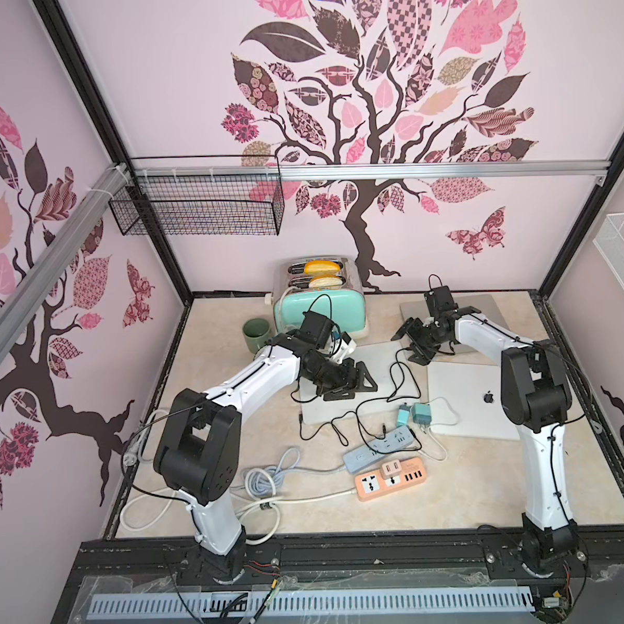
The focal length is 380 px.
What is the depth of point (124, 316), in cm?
94.6
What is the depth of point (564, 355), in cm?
111.6
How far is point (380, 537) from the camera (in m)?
0.790
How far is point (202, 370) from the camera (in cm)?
104.4
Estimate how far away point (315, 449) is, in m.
0.910
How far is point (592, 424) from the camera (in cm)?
94.9
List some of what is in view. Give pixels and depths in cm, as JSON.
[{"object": "orange power strip", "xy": [369, 485], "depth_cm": 82.5}, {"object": "black wire basket", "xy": [242, 192], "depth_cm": 95.2}, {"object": "front orange bread slice", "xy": [316, 282], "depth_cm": 99.6}, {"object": "white usb cable", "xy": [458, 419], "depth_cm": 92.5}]
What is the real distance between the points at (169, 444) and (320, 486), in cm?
44.9
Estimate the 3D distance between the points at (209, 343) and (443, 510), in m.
0.765
